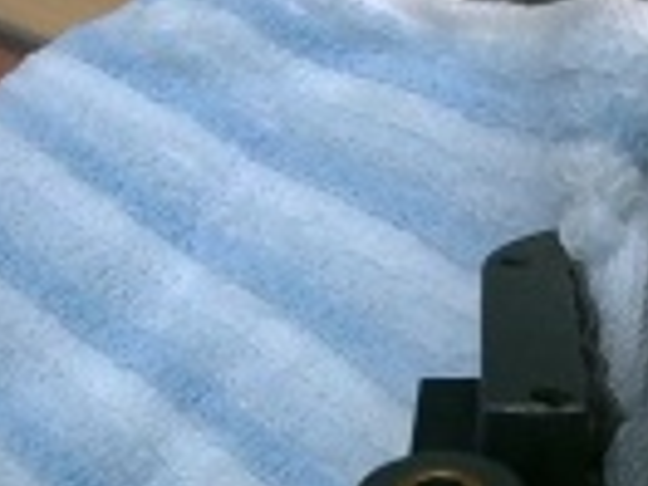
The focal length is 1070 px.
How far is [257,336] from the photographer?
14.4cm

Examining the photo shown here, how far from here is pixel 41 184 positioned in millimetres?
172

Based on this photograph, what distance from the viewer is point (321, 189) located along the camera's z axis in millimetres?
162

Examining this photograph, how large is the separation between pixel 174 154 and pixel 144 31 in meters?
0.026

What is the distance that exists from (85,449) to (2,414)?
0.012 metres

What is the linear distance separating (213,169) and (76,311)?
1.24 inches

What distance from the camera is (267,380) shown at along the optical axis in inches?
5.39

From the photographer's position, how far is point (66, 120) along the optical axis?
0.178 m

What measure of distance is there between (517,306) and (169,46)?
4.20 inches

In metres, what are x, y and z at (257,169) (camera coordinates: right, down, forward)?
(-0.009, -0.011, 0.168)

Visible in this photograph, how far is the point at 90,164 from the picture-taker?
6.87 inches

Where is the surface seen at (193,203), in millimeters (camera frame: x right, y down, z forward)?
(-19, -6, 168)

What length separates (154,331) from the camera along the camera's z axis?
5.91 inches

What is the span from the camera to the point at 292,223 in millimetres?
159
